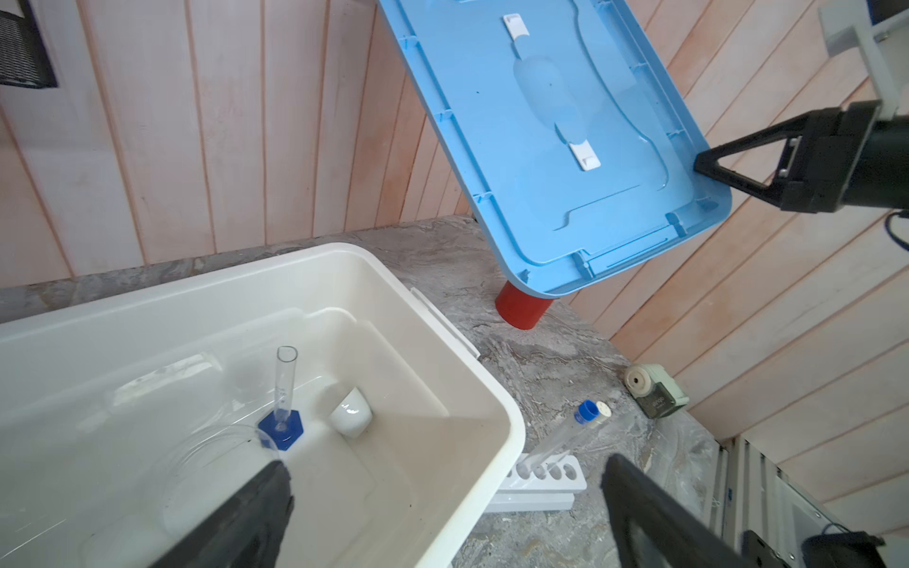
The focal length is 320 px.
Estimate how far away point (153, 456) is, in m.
0.273
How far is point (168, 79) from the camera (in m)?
0.328
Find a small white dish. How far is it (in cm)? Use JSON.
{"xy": [351, 415], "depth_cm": 34.2}
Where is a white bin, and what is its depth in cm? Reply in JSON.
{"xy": [491, 393], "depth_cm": 25.1}
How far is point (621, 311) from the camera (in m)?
0.733
